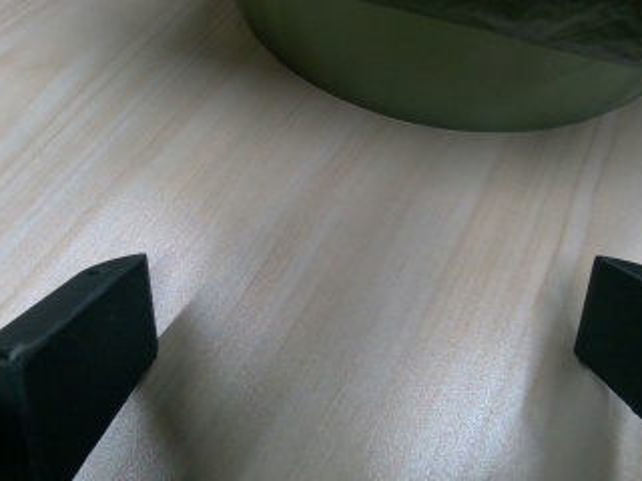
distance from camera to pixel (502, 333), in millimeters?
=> Around 97 millimeters.
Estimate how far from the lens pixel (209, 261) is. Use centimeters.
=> Around 10.6 centimeters.
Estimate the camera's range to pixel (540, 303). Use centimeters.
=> Around 10.0 centimeters.
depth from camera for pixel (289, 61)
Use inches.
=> Around 5.2 inches.
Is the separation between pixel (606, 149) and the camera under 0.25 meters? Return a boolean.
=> True
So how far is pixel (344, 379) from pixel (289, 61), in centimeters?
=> Around 9.3 centimeters.
